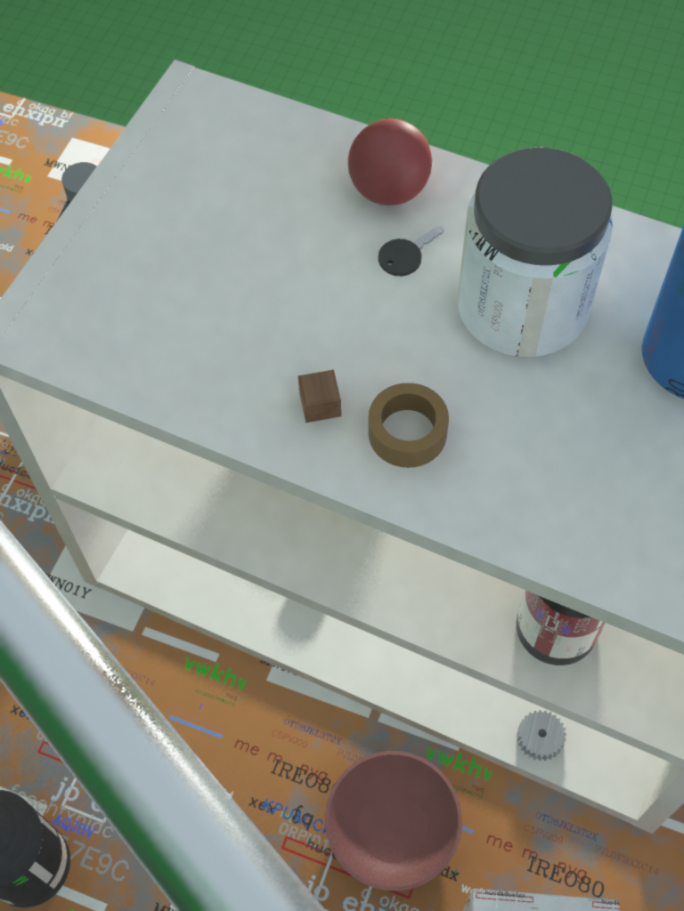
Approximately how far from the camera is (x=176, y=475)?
913 mm

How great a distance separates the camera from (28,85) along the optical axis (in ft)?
7.875

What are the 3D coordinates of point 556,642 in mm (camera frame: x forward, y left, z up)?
(800, -141, -124)

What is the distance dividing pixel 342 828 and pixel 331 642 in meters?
0.155

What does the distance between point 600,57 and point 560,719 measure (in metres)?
1.770

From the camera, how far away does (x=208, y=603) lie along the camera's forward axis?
3.457 ft

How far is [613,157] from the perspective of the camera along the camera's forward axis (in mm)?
2287

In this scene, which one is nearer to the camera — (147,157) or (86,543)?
(147,157)

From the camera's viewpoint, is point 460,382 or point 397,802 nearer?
point 460,382

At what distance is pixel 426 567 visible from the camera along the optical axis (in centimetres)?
87.4

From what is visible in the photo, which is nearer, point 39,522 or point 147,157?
point 147,157

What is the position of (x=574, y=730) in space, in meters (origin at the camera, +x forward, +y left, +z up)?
(0.995, -0.190, -0.226)

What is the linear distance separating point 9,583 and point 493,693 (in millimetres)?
501

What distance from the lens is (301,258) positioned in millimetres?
787

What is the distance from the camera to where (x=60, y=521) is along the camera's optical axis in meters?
0.966

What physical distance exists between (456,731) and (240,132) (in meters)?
0.505

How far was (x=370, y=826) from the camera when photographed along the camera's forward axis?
972 millimetres
